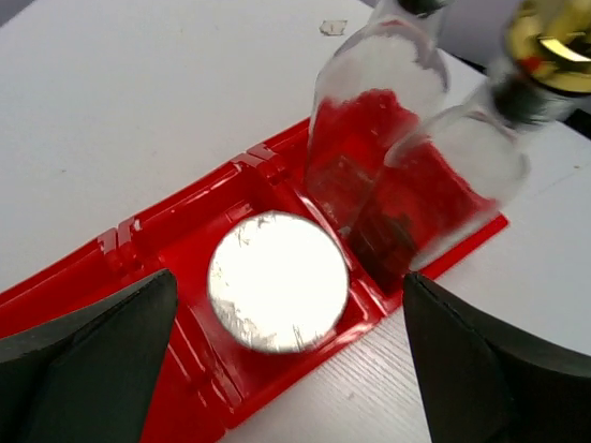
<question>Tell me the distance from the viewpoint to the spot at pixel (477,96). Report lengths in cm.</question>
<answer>15.8</answer>
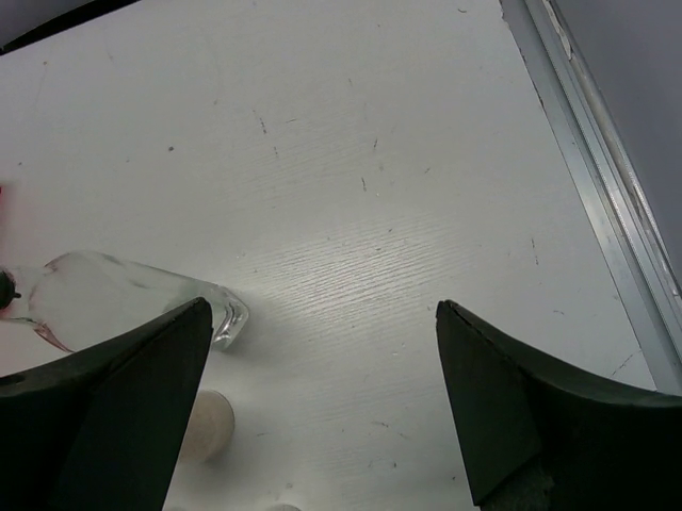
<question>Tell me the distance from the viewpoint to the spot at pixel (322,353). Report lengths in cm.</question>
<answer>39.7</answer>
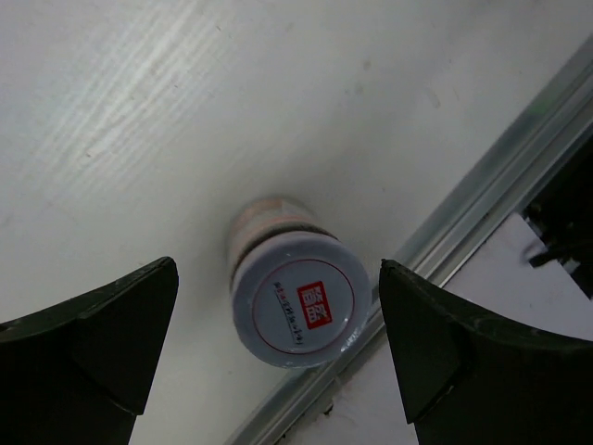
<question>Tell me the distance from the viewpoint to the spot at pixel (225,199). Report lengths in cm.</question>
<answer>22.9</answer>
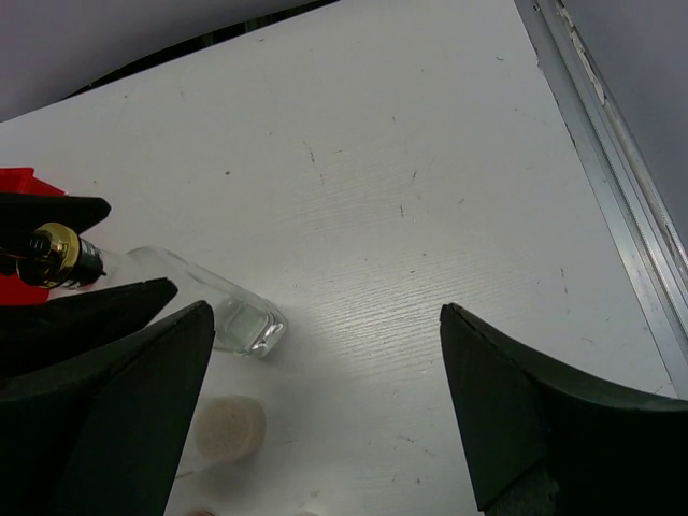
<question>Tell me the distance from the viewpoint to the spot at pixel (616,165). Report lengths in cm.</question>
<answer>43.2</answer>
